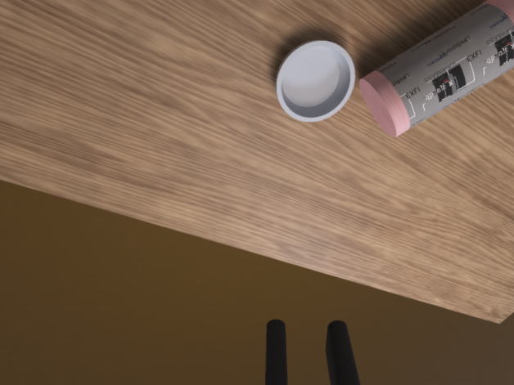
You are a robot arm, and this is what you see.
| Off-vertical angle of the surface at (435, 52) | 28° |
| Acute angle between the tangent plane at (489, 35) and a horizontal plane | 40° |
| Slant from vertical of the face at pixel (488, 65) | 89° |
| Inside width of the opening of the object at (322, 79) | 0.072 m |
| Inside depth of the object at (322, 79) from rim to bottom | 0.017 m |
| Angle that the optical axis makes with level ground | 54° |
